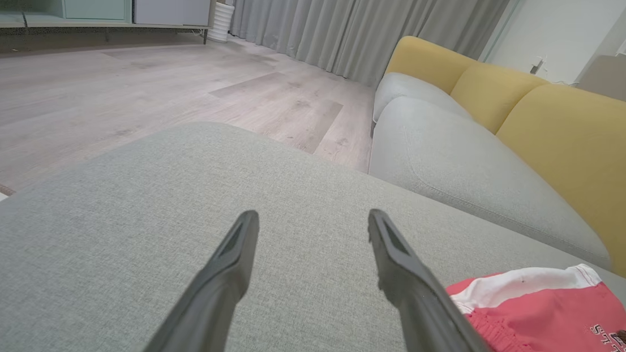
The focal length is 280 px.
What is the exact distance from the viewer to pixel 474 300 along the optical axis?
23.3 centimetres

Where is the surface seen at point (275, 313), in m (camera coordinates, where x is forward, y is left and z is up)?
(0.204, 0.029, -0.106)

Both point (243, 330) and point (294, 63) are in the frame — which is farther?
point (294, 63)

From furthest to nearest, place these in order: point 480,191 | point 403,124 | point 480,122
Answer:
1. point 480,122
2. point 403,124
3. point 480,191

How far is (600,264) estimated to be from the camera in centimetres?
59.7

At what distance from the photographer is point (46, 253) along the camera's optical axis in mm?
199

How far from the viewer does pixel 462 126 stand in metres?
1.186

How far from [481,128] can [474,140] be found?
40.9 cm

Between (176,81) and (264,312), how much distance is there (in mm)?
1784

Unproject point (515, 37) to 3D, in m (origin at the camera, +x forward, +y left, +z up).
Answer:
(2.503, -1.827, 1.249)

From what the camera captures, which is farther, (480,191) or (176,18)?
(176,18)

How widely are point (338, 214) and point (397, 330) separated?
14.3 centimetres

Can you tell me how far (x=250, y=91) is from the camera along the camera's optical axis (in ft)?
6.367

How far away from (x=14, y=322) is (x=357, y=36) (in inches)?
150.71

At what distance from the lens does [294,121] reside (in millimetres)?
1695

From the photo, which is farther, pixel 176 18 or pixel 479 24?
pixel 479 24

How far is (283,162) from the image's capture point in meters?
0.420

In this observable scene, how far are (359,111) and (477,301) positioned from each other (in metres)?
2.275

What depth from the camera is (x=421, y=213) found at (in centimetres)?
39.6

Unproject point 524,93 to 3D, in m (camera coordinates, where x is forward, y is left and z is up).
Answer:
(1.467, -1.123, 0.439)

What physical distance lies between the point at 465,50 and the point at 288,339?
3888 millimetres

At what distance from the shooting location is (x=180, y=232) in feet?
0.808

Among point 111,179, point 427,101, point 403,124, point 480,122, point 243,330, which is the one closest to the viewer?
point 243,330
